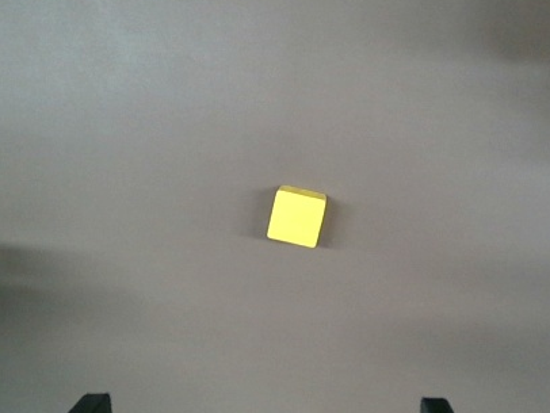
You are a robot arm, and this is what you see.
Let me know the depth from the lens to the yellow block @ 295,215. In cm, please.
51.7cm.
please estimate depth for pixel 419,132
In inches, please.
I'd say 21.2in.
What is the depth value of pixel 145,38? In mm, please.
About 555mm.
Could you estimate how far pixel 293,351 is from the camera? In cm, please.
59.0cm or so.
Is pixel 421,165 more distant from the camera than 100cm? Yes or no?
no
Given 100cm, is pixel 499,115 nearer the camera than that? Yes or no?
yes
